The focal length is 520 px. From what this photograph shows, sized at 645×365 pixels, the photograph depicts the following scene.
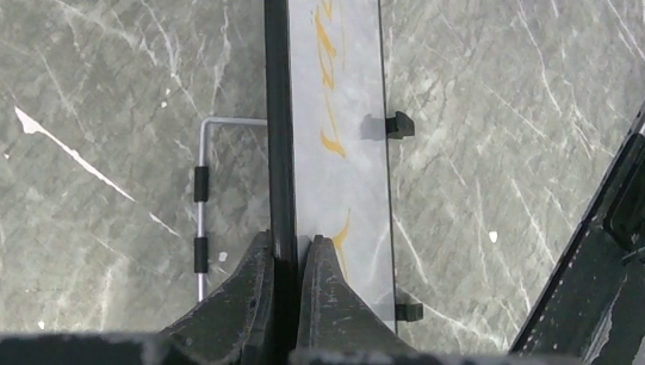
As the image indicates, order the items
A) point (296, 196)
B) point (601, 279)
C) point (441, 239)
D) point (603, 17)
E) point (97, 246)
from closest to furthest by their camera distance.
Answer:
point (296, 196), point (97, 246), point (441, 239), point (601, 279), point (603, 17)

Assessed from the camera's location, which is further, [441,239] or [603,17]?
[603,17]

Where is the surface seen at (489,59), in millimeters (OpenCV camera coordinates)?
(160, -118, 492)

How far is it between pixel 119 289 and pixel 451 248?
10.71 inches

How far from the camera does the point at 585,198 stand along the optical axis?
1.676 feet

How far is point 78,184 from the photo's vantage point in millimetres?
357

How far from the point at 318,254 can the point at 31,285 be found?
0.29m

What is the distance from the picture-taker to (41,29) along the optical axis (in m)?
0.36

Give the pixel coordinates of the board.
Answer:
(341, 76)

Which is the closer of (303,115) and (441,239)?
(303,115)

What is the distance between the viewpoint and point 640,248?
1.678 feet

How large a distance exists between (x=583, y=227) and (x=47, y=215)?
0.47 meters

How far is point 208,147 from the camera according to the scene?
0.39m

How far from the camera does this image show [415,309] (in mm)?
418

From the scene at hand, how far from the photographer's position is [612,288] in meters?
0.50

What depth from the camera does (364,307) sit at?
0.09 m

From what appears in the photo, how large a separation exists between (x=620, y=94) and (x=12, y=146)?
0.57 meters

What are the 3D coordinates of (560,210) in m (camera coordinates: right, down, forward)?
(0.232, 0.027, 0.498)
